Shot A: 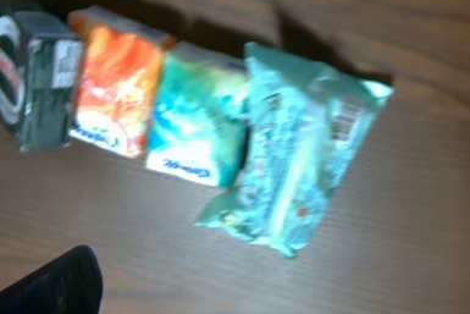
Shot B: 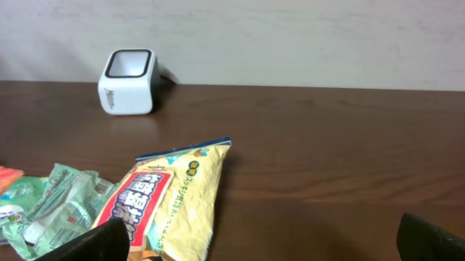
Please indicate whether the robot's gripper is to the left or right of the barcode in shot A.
left
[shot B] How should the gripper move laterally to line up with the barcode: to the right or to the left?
left
